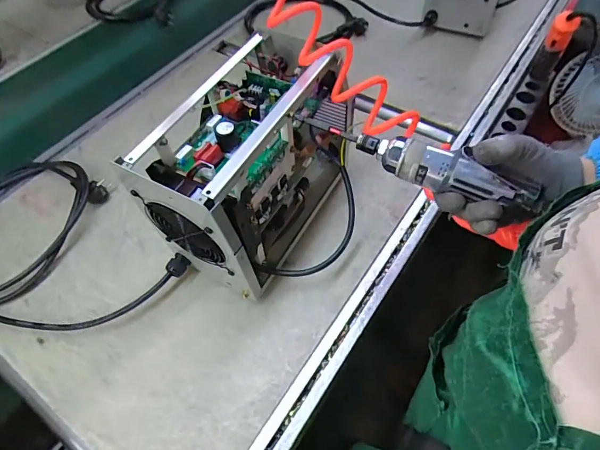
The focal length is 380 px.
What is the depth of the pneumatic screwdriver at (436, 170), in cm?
38.3
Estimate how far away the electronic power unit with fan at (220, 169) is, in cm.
53.3
